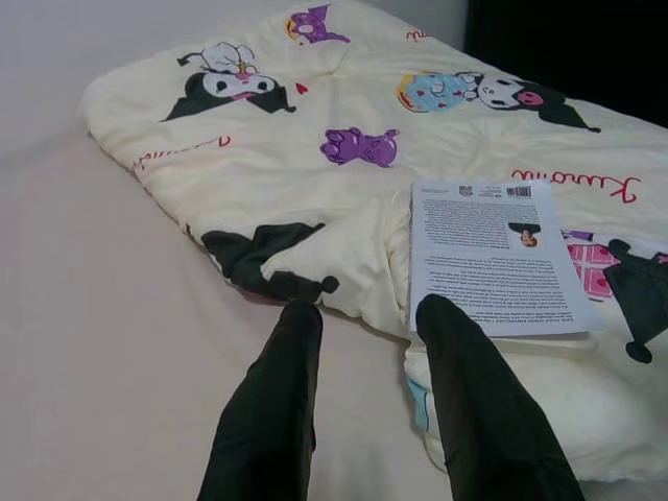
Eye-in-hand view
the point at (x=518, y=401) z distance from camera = 69 millimeters
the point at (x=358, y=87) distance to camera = 684 millimeters
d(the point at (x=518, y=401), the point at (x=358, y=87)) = 678 millimeters
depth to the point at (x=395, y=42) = 796 millimeters
